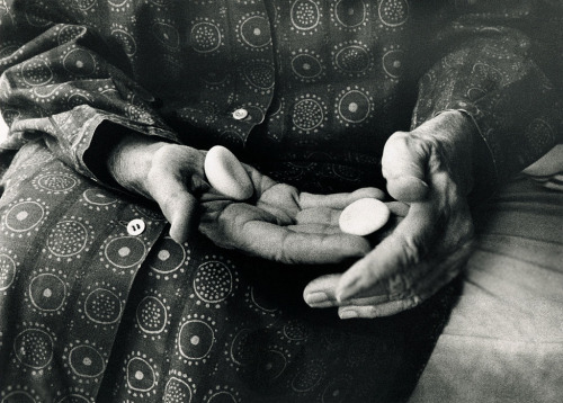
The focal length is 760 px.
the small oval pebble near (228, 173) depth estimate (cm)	52
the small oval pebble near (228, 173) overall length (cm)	4
